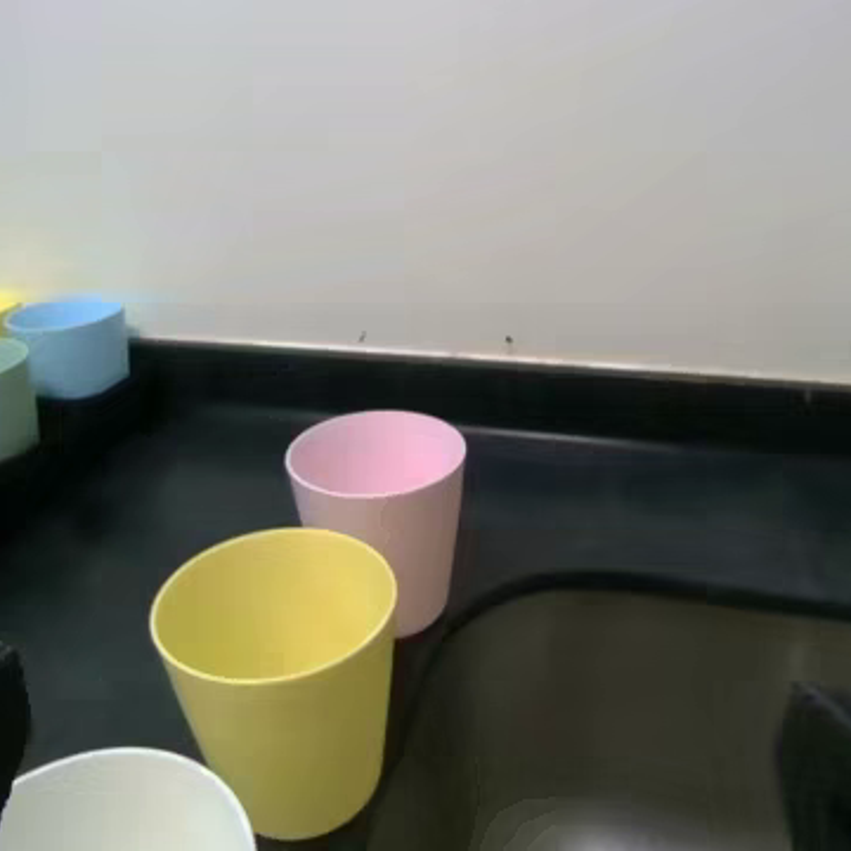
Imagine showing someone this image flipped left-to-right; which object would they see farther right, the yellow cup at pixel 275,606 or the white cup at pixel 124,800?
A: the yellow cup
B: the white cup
B
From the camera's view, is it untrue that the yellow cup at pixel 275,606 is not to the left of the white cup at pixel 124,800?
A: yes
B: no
B
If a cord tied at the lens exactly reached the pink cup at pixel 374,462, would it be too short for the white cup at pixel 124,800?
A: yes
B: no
B
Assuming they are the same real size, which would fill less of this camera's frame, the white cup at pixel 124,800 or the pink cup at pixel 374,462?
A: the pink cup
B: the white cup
A
